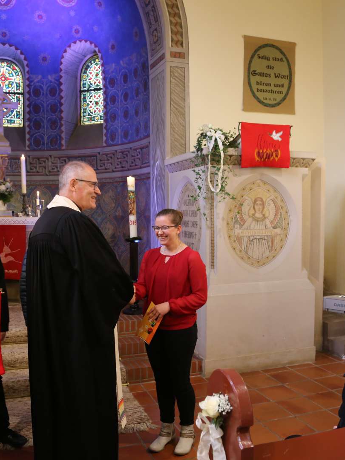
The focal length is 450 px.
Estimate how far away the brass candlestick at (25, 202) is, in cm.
635.5
